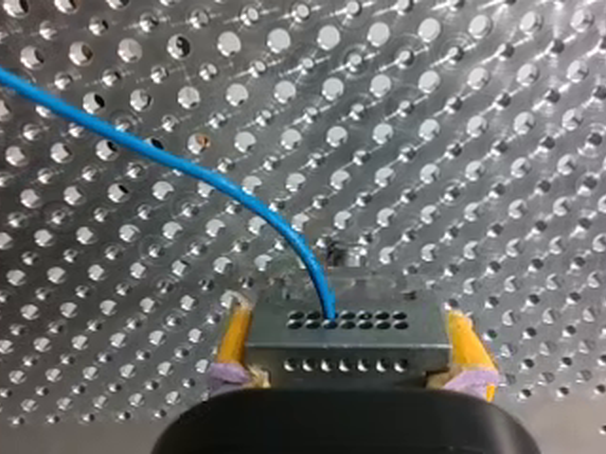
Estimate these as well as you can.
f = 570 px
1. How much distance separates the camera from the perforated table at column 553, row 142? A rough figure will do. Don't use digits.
Twenty-four centimetres
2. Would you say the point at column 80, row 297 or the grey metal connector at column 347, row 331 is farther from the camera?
The point at column 80, row 297
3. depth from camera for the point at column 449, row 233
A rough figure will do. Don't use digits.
Twenty-six centimetres
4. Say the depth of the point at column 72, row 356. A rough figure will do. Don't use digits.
Thirty centimetres
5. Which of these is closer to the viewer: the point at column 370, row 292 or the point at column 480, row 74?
The point at column 370, row 292
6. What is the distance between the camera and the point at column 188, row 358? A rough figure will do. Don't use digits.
Thirty centimetres
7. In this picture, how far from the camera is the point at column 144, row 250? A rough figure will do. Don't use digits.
Twenty-eight centimetres
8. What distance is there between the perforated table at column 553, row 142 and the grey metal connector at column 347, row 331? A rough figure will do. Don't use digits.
Seventeen centimetres
